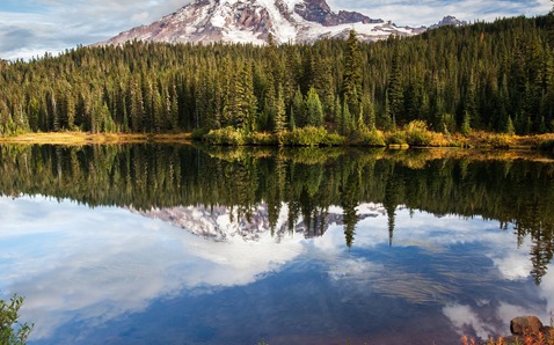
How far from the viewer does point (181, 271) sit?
887 inches

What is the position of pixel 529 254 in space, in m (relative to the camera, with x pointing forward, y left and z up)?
(24.90, -13.65, -4.42)

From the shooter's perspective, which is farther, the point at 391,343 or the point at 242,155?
the point at 242,155

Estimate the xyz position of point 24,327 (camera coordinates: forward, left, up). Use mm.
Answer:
(7570, 4457, -2731)

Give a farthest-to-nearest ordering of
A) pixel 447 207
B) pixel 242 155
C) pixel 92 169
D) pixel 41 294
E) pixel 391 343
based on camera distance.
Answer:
1. pixel 242 155
2. pixel 92 169
3. pixel 447 207
4. pixel 41 294
5. pixel 391 343

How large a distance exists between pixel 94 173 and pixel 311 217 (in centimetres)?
3776

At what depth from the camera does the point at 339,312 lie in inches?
687

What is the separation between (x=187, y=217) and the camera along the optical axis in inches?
1321

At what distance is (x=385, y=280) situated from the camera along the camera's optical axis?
2088cm

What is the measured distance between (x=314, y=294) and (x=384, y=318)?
3376mm

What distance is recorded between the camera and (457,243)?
27289 millimetres

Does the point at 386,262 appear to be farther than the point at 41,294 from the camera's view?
Yes

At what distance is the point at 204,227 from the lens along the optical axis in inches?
1218

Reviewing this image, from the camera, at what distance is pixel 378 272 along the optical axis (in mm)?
21994

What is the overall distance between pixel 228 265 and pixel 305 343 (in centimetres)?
908

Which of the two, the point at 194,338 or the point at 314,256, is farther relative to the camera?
the point at 314,256

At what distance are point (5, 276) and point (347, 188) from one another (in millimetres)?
31498

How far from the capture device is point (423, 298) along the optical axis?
18901 mm

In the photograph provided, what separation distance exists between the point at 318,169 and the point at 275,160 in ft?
43.0

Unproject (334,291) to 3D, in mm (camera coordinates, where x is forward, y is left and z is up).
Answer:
(19597, -2469, -5195)

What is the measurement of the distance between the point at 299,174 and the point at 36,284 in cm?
3716

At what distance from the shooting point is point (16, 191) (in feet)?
148

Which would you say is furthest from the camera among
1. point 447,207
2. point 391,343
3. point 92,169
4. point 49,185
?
point 92,169
